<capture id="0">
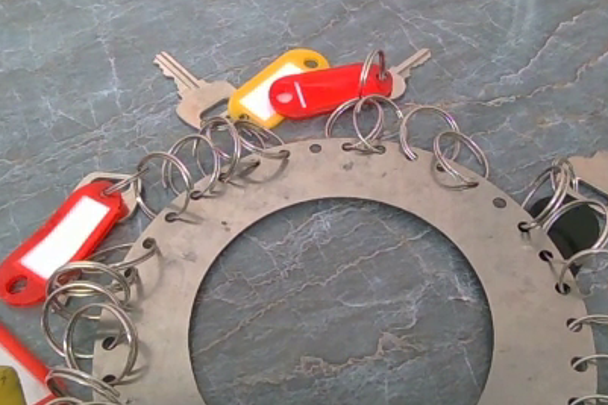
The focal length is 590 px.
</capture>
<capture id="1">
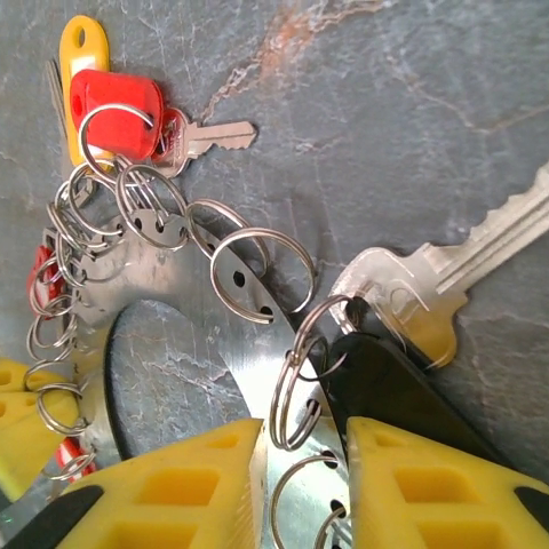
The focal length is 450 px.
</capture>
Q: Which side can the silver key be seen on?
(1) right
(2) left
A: 1
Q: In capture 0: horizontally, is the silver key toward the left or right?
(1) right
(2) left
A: 2
